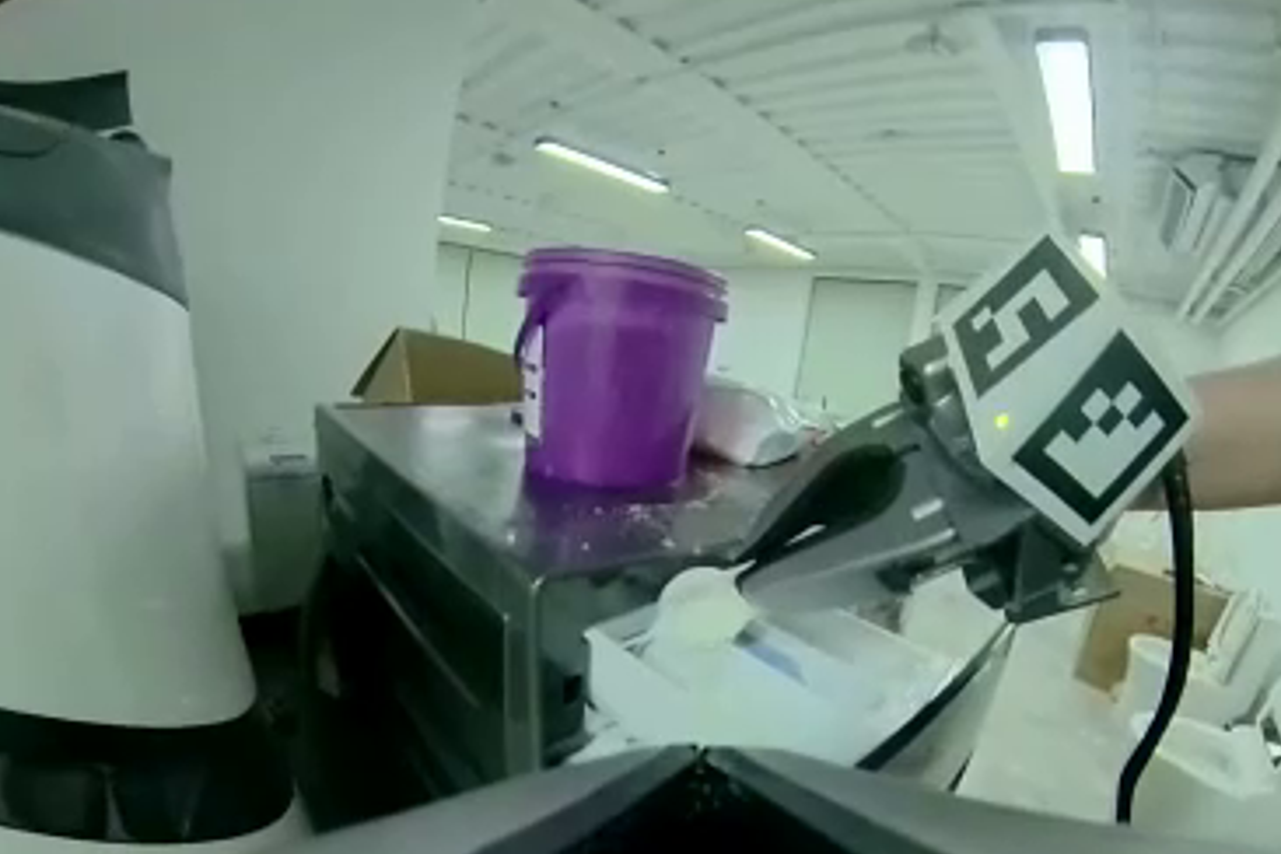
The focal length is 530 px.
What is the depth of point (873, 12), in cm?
173.8
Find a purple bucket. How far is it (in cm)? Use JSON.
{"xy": [610, 351], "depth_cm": 35.3}
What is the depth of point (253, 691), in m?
0.317
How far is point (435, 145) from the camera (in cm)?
132.4
